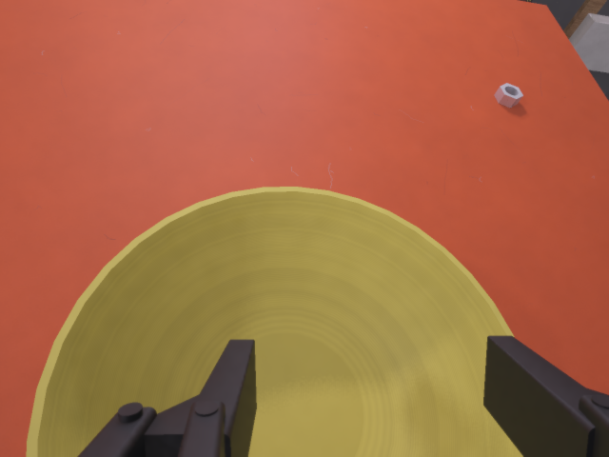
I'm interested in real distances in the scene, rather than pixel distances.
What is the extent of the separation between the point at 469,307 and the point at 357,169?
13.9 cm

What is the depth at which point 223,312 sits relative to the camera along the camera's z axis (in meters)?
0.21

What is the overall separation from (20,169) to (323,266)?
19.5 cm

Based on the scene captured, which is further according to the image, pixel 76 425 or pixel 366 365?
pixel 366 365

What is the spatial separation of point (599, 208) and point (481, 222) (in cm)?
10.8

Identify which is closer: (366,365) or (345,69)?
(366,365)

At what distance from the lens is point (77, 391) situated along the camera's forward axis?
0.15 metres

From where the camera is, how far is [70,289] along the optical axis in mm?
214

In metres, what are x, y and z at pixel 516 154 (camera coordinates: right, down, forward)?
(0.175, -0.061, 0.335)

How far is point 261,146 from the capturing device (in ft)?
0.96

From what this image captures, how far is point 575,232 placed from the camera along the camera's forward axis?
297 millimetres

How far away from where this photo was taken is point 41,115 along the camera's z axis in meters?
0.28

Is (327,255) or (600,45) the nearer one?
(327,255)

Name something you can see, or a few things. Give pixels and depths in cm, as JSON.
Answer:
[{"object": "nut", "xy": [508, 95], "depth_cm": 36.2}, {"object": "bowl", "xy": [315, 316], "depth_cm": 22.1}]

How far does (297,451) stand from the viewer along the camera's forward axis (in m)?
0.19

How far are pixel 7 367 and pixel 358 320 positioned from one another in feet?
0.56

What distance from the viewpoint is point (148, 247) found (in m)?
0.17

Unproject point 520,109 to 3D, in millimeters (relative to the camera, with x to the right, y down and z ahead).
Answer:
(198, -109, 372)
